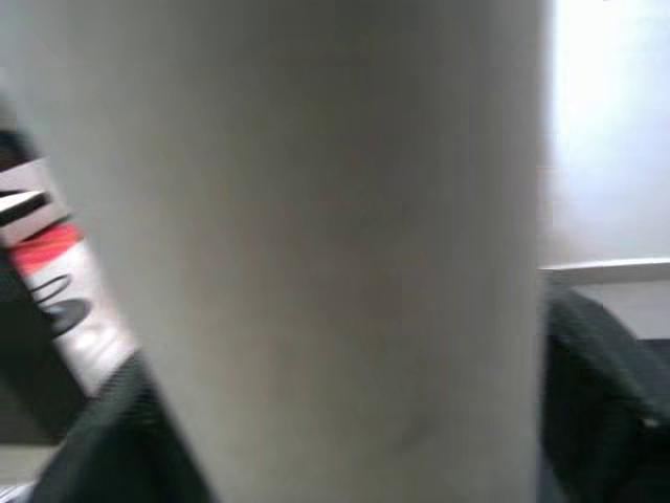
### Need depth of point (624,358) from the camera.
Looks like 63 millimetres.

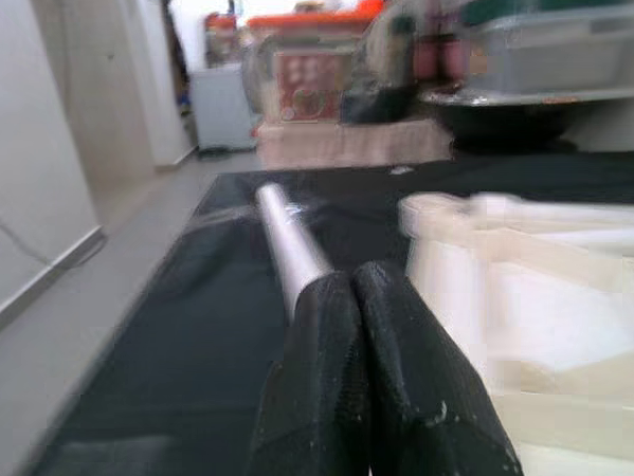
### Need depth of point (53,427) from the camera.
Looks like 268 millimetres.

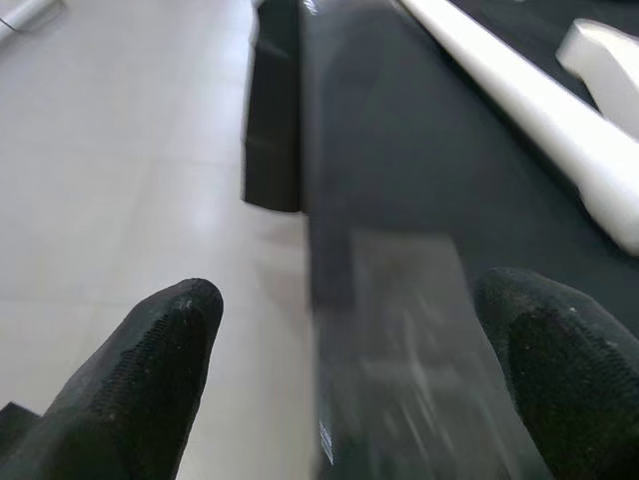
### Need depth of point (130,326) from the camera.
Looks like 75 millimetres.

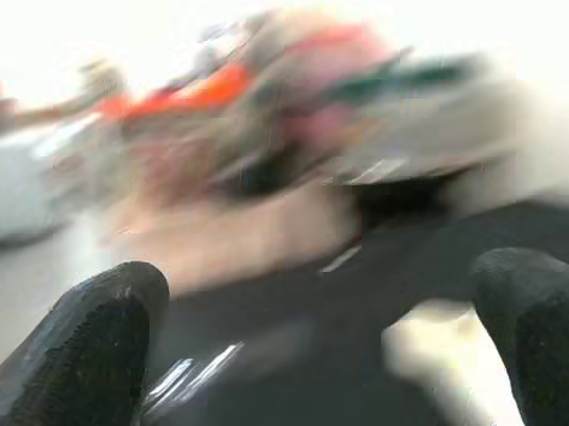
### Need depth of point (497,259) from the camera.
Looks like 95 millimetres.

